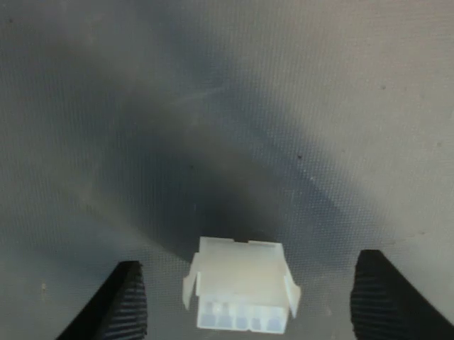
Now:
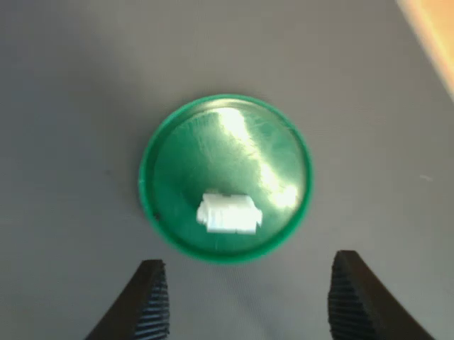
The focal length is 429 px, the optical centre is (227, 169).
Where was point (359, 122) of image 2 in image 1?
out of view
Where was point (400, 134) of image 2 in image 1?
out of view
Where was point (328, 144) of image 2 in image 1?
out of view
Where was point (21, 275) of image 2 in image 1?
out of view
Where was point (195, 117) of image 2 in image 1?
out of view
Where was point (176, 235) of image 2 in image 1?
out of view
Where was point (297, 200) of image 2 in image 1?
out of view
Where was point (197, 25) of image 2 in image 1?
out of view
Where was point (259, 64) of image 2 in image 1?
out of view
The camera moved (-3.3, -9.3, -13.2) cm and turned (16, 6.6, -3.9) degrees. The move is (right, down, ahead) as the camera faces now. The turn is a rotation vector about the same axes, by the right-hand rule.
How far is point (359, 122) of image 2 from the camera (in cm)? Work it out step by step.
In image 1: out of view, so can't triangulate
Depth ≈ 21.4 cm
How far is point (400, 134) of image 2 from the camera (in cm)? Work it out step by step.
In image 1: out of view, so can't triangulate
Depth ≈ 21.7 cm
